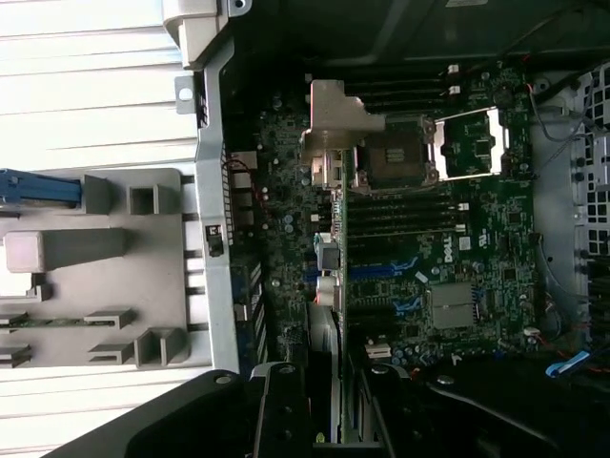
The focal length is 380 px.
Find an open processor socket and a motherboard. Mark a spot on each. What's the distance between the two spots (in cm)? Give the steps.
Open processor socket: at (410, 152), depth ≈ 37.9 cm
Motherboard: at (477, 228), depth ≈ 38.6 cm
Gap across the image ≈ 10.5 cm
Depth gap = 38.6 - 37.9 = 0.7 cm
Straight-line distance = √(gap across the image² + depth gap²) = √(10.5² + 0.7²) = 10.5 cm
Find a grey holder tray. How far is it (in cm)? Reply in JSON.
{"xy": [144, 258], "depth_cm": 39.6}
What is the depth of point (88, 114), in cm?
39.4
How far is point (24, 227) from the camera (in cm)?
39.1
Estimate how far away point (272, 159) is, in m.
0.38
